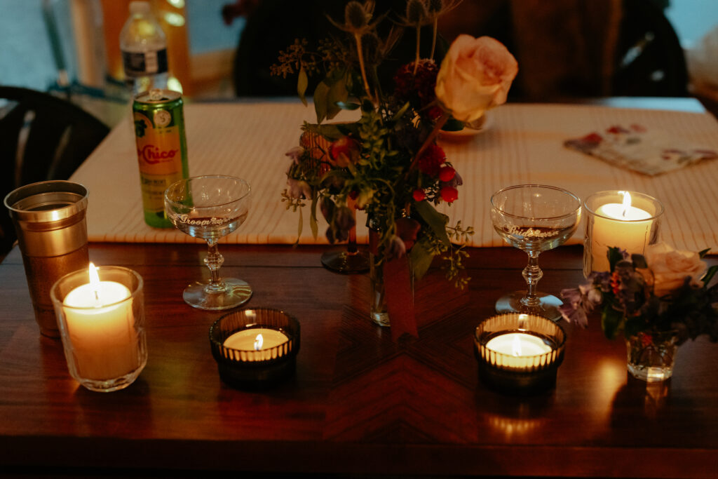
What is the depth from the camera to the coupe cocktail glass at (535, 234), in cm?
96.0
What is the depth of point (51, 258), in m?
0.899
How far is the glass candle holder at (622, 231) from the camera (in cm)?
95.3
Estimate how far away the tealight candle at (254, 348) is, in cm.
81.6
